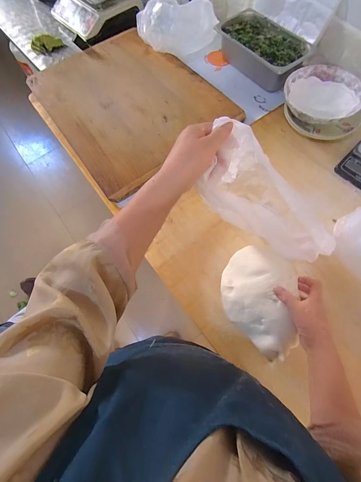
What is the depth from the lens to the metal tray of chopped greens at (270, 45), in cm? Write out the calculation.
Edge pixels: (225, 21), (294, 71)
Physical size across the view ≈ 28.4 cm
Size in the image = √((294 - 225)² + (71 - 21)²) = 85 px
Focal length ≈ 220 px
Distance = focal length · physical size / size in the image = 220 · 28.4 / 85 = 73.5 cm
